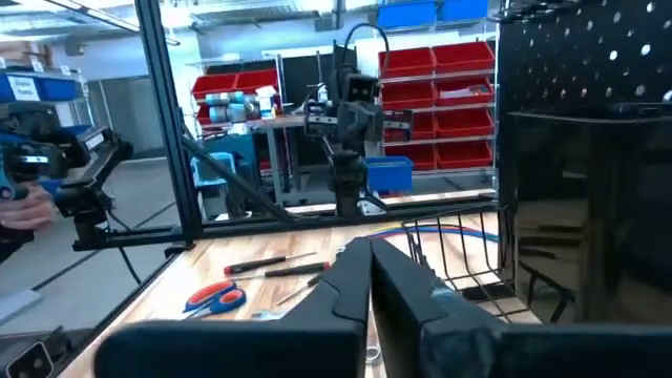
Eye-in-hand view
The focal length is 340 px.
the spot at 175,292 depth (from camera) (m): 0.55
the spot at 484,84 distance from the spot at 154,46 (m): 3.51
depth at the spot at 484,84 (m): 3.51
the spot at 22,314 range from camera (m): 2.04
the spot at 454,125 depth value (m): 3.58
the spot at 420,185 distance to camera (m): 3.84
farther object (the spot at 154,46 | the spot at 470,78): spot at 470,78
